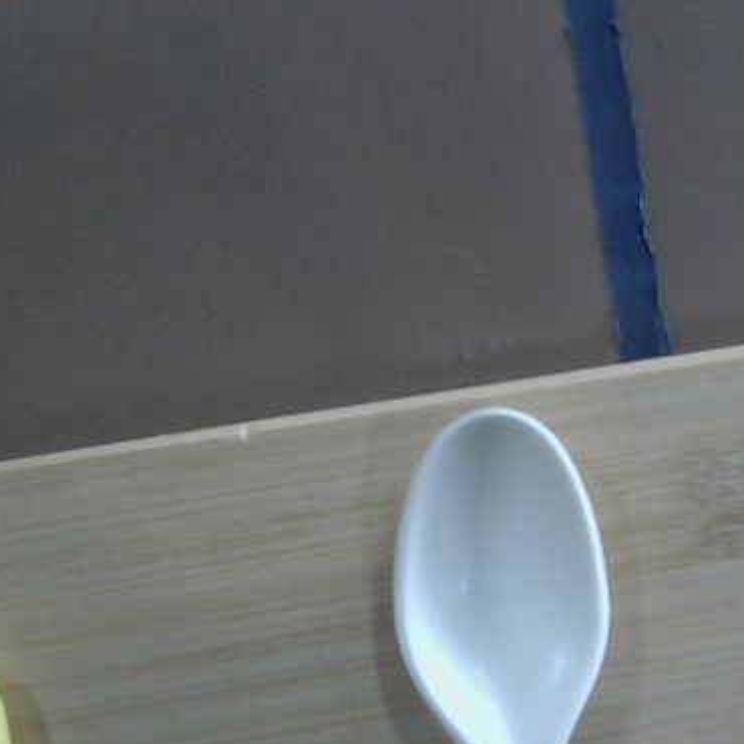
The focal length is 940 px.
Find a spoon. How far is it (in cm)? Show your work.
Location: (499, 560)
Edge pixels: (407, 662), (600, 662)
Size in pixels = 600 - 407 = 193 px
Actual size: about 3.0 cm
Distance from the camera = focal length * actual size / size in pixels = 940 * 3.0 / 193 = 14.6 cm
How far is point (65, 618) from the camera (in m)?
0.149
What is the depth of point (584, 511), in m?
0.148
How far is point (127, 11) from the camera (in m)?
0.166
